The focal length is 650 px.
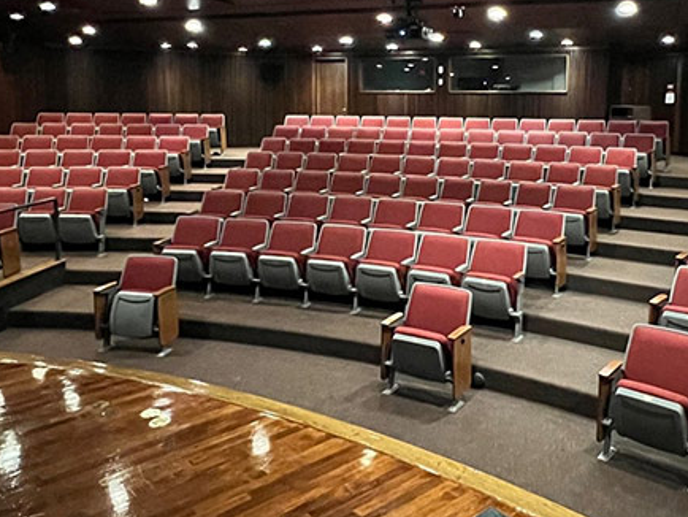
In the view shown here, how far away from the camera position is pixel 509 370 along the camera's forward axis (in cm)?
415

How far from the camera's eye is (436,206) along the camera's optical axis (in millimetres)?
5829

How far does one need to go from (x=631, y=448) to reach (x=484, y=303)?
148 centimetres

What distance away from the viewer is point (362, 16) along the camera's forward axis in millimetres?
8555

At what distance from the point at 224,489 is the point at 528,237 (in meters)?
3.23

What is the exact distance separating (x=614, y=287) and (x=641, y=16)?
4.57 metres

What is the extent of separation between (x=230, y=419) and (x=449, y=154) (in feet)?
17.8

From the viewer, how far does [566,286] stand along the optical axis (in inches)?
208

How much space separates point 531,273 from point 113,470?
3.27m

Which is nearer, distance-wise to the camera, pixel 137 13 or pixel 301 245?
pixel 301 245

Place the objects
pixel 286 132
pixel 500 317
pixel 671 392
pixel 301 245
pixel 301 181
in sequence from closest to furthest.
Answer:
pixel 671 392 < pixel 500 317 < pixel 301 245 < pixel 301 181 < pixel 286 132

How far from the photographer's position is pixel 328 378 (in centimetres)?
453

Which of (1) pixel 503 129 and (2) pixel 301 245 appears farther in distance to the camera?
(1) pixel 503 129

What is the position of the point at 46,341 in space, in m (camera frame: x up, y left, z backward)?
(-0.59, 2.25, -5.48)

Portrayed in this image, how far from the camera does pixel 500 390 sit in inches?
164

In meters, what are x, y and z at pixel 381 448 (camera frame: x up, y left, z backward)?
(-0.93, -0.21, -3.41)

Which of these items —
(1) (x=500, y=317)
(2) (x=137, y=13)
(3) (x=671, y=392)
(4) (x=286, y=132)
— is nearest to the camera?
(3) (x=671, y=392)

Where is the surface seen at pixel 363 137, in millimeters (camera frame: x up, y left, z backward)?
(2012, -374, -10421)

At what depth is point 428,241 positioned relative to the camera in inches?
202

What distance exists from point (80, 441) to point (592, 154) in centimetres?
616

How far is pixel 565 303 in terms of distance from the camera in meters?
4.95

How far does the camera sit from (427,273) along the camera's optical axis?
16.2 ft

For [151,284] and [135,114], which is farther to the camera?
[135,114]
